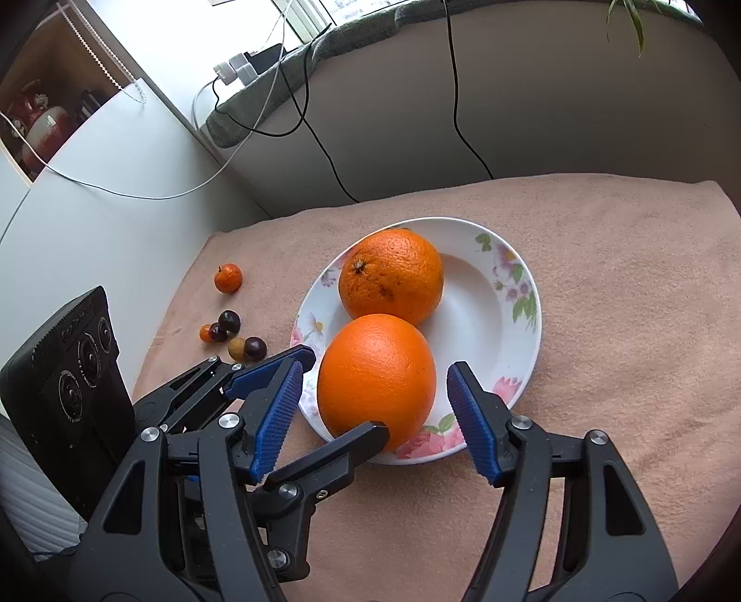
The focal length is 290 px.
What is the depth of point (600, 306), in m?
0.148
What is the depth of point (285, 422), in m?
0.090
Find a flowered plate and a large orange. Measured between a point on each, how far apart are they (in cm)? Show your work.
Flowered plate: pixel (485, 322), depth ≈ 17.5 cm
Large orange: pixel (376, 371), depth ≈ 11.9 cm
Gap across the image ≈ 7.3 cm
Depth gap = 17.5 − 11.9 = 5.6 cm
Total distance = √(gap across the image² + depth gap²) = √(7.3² + 5.6²) = 9.2 cm
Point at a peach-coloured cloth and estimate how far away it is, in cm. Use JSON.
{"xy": [605, 364], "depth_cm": 12.9}
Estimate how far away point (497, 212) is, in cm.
22.8
